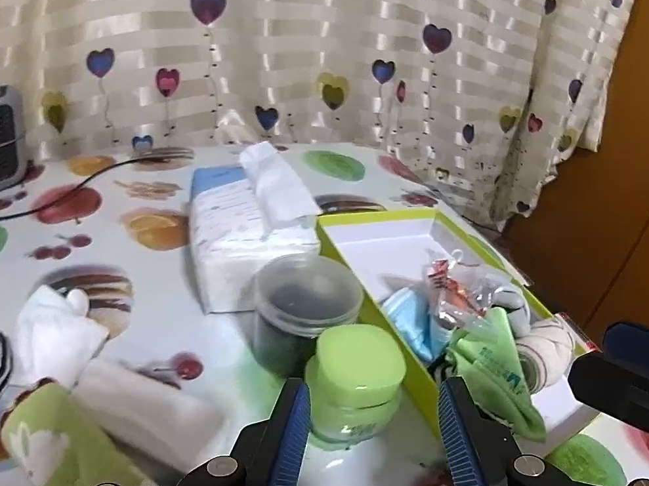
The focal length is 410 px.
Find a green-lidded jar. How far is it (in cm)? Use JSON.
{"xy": [356, 370], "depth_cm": 21.2}
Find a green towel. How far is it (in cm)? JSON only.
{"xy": [483, 358], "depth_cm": 27.0}
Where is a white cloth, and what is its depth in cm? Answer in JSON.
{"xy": [174, 426], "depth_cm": 19.6}
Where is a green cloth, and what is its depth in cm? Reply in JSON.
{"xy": [64, 452], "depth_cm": 14.9}
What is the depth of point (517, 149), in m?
0.994
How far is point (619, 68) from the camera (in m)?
0.790
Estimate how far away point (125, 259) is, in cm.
31.6
